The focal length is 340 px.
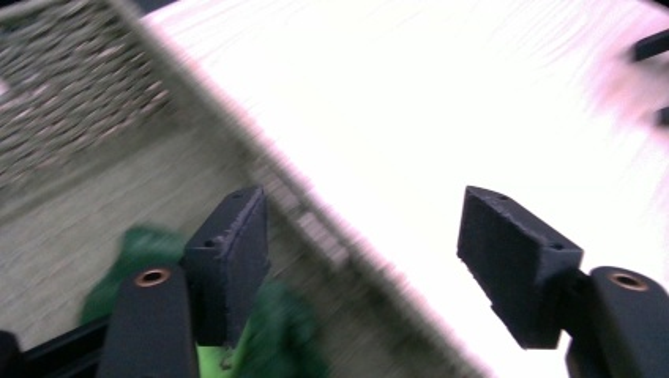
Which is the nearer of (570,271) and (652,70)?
(570,271)

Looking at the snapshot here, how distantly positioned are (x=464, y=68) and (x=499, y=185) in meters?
0.141

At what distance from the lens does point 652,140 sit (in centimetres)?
32.7

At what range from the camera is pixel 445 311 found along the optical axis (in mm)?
242

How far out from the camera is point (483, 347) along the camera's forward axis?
0.763 feet

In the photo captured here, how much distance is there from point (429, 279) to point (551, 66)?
0.933 feet

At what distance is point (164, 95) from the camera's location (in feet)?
0.977

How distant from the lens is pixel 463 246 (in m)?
0.104

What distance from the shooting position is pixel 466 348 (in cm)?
12.6

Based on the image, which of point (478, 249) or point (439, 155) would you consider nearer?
point (478, 249)

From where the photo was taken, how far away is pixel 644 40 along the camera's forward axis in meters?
0.369

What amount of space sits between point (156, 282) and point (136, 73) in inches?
10.24

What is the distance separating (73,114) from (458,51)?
1.200 feet

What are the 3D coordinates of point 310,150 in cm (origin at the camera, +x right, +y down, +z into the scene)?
(-2.2, -3.4, 30.1)

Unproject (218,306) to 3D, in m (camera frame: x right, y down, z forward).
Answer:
(-0.024, 0.025, 0.071)

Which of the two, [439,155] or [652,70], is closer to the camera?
[439,155]

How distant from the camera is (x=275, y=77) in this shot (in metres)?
0.339

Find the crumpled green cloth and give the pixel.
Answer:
[138, 255]
